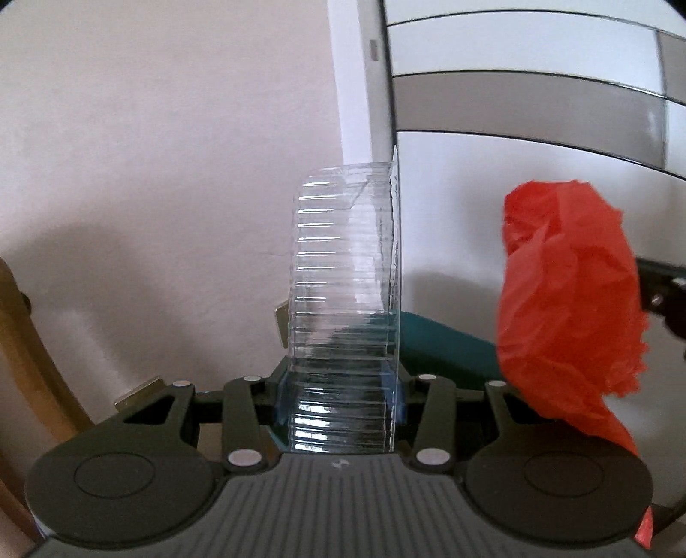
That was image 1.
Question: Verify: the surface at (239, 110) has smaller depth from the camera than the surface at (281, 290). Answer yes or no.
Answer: yes

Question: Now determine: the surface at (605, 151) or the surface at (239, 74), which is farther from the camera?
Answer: Probably the surface at (239, 74).

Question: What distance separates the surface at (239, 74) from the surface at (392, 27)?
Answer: Approximately 12.2 inches.

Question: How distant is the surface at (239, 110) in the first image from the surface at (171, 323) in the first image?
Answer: Estimated: 15.2 inches.

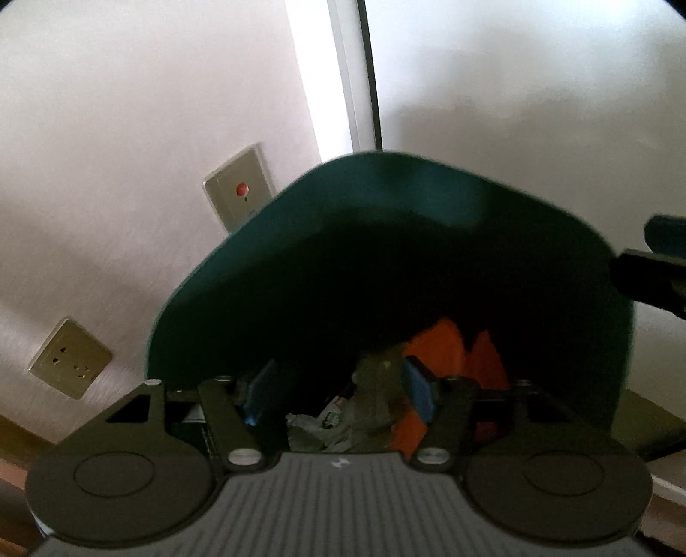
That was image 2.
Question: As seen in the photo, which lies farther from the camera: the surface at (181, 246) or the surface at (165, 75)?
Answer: The surface at (181, 246) is further away.

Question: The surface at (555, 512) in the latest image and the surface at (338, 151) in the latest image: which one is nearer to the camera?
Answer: The surface at (555, 512) in the latest image is closest.

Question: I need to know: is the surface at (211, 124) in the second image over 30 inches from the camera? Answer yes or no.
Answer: no

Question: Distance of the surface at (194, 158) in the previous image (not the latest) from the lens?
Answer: Estimated at 17.7 inches.

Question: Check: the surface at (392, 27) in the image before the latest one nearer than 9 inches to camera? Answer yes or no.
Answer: no

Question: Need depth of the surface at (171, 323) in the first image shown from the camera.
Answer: Around 19.5 inches.

